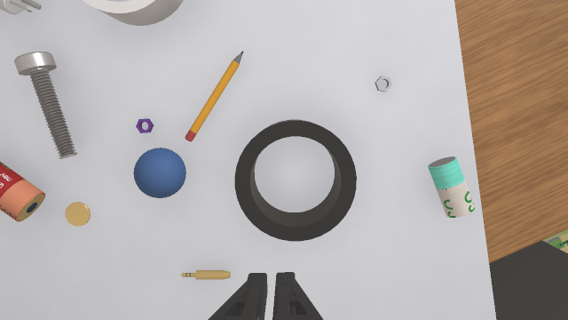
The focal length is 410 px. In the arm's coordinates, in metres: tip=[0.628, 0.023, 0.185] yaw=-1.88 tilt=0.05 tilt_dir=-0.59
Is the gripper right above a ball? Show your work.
Ball: pixel (160, 172)
Where the gripper would land: (281, 174)
Offset right in the image ~ -0.101 m
Offset up in the image ~ 0.012 m
Image right, in the arm's axes = (cos(yaw), sin(yaw)) = (cos(-1.88), sin(-1.88)) = (-0.304, -0.953)
Image up, in the arm's axes = (-sin(yaw), cos(yaw)) = (0.953, -0.304)
Move = offset right * image right + offset up * image up = -0.101 * (-0.304, -0.953) + 0.012 * (0.953, -0.304) = (0.042, 0.093) m
Target = tip + move = (0.628, 0.023) + (0.042, 0.093) = (0.670, 0.116) m
Length of the move = sqrt(0.042**2 + 0.093**2) = 0.102 m
Lined up (within 0.02 m)? 0.102 >= 0.02, so no
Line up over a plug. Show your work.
Plug: pixel (209, 275)
Where the gripper would land: (281, 174)
Offset right in the image ~ -0.071 m
Offset up in the image ~ -0.093 m
Image right, in the arm's axes = (cos(yaw), sin(yaw)) = (cos(-1.88), sin(-1.88)) = (-0.304, -0.953)
Image up, in the arm's axes = (-sin(yaw), cos(yaw)) = (0.953, -0.304)
Move = offset right * image right + offset up * image up = -0.071 * (-0.304, -0.953) + (-0.093) * (0.953, -0.304) = (-0.067, 0.096) m
Target = tip + move = (0.628, 0.023) + (-0.067, 0.096) = (0.561, 0.119) m
Length of the move = sqrt((-0.067)**2 + 0.096**2) = 0.117 m
Lined up already (within 0.02 m)? 0.117 >= 0.02, so no
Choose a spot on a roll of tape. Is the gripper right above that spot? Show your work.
Roll of tape: pixel (308, 219)
Where the gripper would land: (281, 174)
Offset right in the image ~ 0.024 m
Offset up in the image ~ -0.034 m
Image right, in the arm's axes = (cos(yaw), sin(yaw)) = (cos(-1.88), sin(-1.88)) = (-0.304, -0.953)
Image up, in the arm's axes = (-sin(yaw), cos(yaw)) = (0.953, -0.304)
Move = offset right * image right + offset up * image up = 0.024 * (-0.304, -0.953) + (-0.034) * (0.953, -0.304) = (-0.040, -0.013) m
Target = tip + move = (0.628, 0.023) + (-0.040, -0.013) = (0.588, 0.010) m
Length of the move = sqrt((-0.040)**2 + (-0.013)**2) = 0.042 m
Lined up (within 0.02 m)? 0.042 >= 0.02, so no
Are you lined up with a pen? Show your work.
Pen: pixel (214, 98)
Where the gripper would land: (281, 174)
Offset right in the image ~ -0.059 m
Offset up in the image ~ 0.073 m
Image right, in the arm's axes = (cos(yaw), sin(yaw)) = (cos(-1.88), sin(-1.88)) = (-0.304, -0.953)
Image up, in the arm's axes = (-sin(yaw), cos(yaw)) = (0.953, -0.304)
Move = offset right * image right + offset up * image up = -0.059 * (-0.304, -0.953) + 0.073 * (0.953, -0.304) = (0.088, 0.034) m
Target = tip + move = (0.628, 0.023) + (0.088, 0.034) = (0.716, 0.057) m
Length of the move = sqrt(0.088**2 + 0.034**2) = 0.094 m
Lined up (within 0.02 m)? 0.094 >= 0.02, so no
